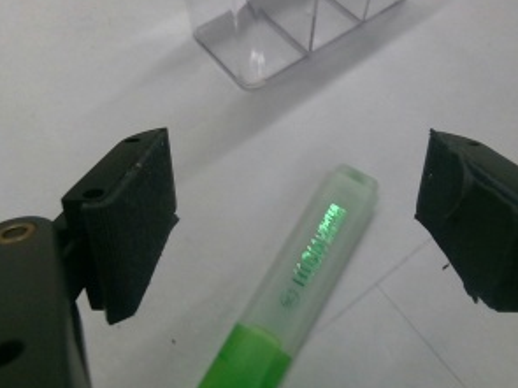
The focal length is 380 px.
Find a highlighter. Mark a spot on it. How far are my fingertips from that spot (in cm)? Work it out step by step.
Where the fingertips would meet: at (289, 175), depth ≈ 10.8 cm
Highlighter: at (304, 273), depth ≈ 14.6 cm
Ahead = object depth - fingertip depth = 14.6 - 10.8 = 3.8 cm
Right of the fingertips ≈ 0.8 cm
Down from the fingertips ≈ 3.6 cm
Distance = √(ahead² + right² + down²) = √(3.8² + 0.8² + 3.6²) = 5.3 cm
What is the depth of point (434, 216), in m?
0.104
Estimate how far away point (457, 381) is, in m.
0.141
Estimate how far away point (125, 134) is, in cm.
19.1
